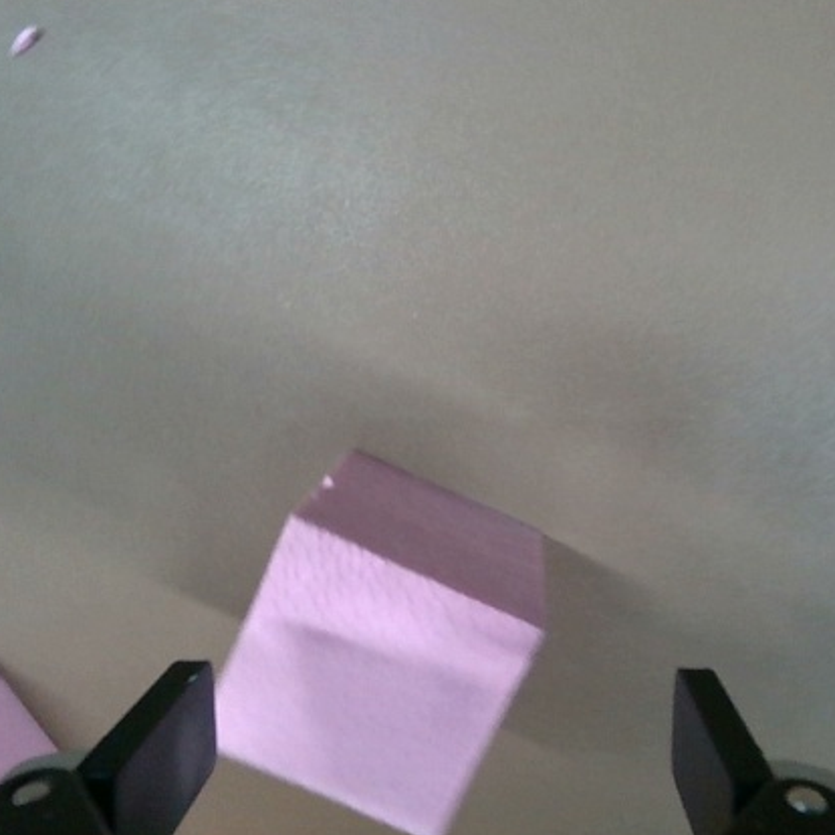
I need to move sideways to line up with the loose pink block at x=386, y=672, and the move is 1.4 centimetres left.
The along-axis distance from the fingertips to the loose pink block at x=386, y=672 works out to 0.9 centimetres.
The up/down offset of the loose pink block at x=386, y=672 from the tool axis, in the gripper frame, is 0.4 centimetres up.
